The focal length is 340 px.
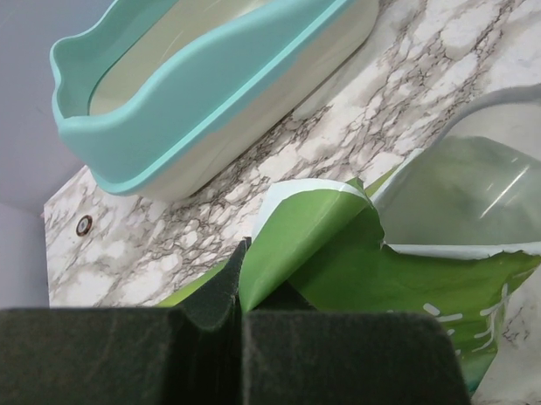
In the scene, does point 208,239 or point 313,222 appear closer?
point 313,222

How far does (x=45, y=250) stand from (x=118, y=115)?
434 mm

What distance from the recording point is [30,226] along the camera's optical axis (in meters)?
0.696

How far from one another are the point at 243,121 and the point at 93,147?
0.574 ft

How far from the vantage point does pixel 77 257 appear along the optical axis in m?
0.583

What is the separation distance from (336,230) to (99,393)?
7.5cm

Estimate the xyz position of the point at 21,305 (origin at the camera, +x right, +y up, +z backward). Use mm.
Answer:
(-421, -175, -568)

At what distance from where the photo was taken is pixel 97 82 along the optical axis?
0.591m

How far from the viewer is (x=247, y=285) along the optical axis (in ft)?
0.303

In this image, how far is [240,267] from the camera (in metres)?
0.110

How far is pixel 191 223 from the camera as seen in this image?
0.479m

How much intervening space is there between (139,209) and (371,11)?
43.7 centimetres

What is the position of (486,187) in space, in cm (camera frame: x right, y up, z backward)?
(10.4, 0.7, -16.4)

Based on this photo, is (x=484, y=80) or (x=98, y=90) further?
(x=98, y=90)

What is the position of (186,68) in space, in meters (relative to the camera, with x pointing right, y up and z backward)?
(-0.088, 0.141, -0.359)

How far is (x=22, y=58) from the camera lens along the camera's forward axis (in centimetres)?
53.7

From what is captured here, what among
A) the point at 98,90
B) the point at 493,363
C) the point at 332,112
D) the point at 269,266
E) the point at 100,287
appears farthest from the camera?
the point at 98,90

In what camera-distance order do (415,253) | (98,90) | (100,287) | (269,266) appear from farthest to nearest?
(98,90) > (100,287) > (415,253) > (269,266)

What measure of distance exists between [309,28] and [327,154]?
0.461 ft

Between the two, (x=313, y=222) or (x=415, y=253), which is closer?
(x=313, y=222)

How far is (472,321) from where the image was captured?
0.137 metres

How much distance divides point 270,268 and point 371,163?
31.7 cm

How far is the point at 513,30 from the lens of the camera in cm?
36.1
